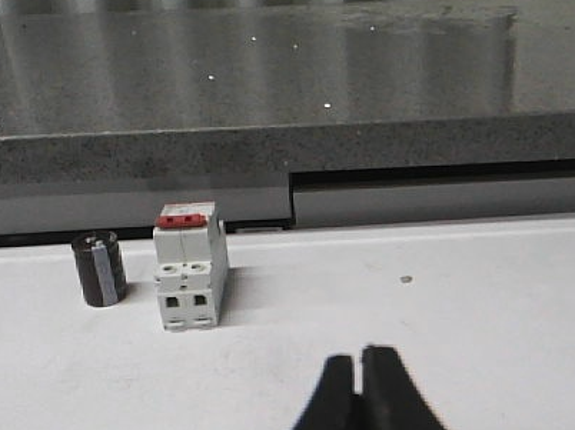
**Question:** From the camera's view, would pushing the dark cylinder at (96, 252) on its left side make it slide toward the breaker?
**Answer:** yes

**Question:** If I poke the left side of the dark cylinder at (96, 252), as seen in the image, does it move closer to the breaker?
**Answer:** yes

